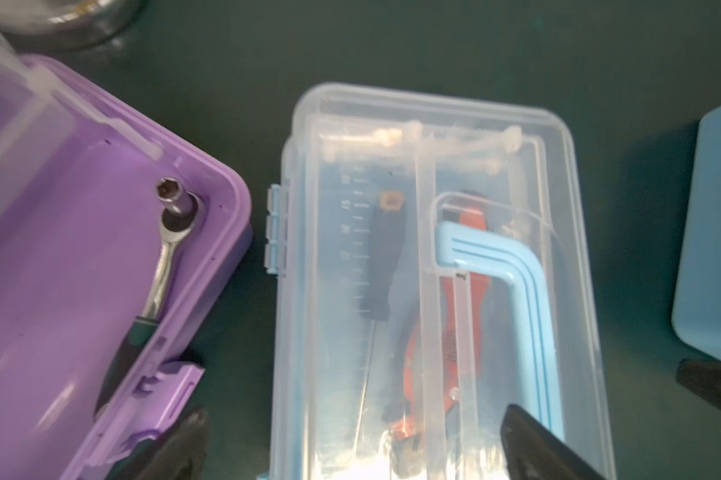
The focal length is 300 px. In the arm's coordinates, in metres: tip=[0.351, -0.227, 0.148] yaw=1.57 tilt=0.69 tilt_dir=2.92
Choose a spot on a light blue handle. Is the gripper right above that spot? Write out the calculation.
Light blue handle: at (472, 250)
Going straight down, the gripper lands at: (326, 367)
Error right in the image ~ 0.061 m
Error up in the image ~ 0.062 m
Image right, in the arm's axes = (cos(yaw), sin(yaw)) = (cos(1.57), sin(1.57)) = (0.001, 1.000)
Image up, in the arm's axes = (-sin(yaw), cos(yaw)) = (-1.000, 0.001)
Move = error right * image right + error up * image up = 0.061 * (0.001, 1.000) + 0.062 * (-1.000, 0.001) = (-0.062, 0.061) m
New position = tip + move = (0.351, -0.227) + (-0.062, 0.061) = (0.289, -0.166) m
Distance to move = sqrt((-0.062)**2 + 0.061**2) = 0.087 m
Lined up (within 0.02 m)? 0.087 >= 0.02, so no
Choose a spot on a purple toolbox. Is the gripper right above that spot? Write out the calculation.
Purple toolbox: at (49, 290)
Going straight down, the gripper lands at: (326, 367)
Error right in the image ~ -0.193 m
Error up in the image ~ 0.053 m
Image right, in the arm's axes = (cos(yaw), sin(yaw)) = (cos(1.57), sin(1.57)) = (0.001, 1.000)
Image up, in the arm's axes = (-sin(yaw), cos(yaw)) = (-1.000, 0.001)
Move = error right * image right + error up * image up = -0.193 * (0.001, 1.000) + 0.053 * (-1.000, 0.001) = (-0.053, -0.193) m
New position = tip + move = (0.351, -0.227) + (-0.053, -0.193) = (0.298, -0.420) m
Distance to move = sqrt((-0.053)**2 + (-0.193)**2) = 0.200 m
Lined up (within 0.02 m)? 0.200 >= 0.02, so no
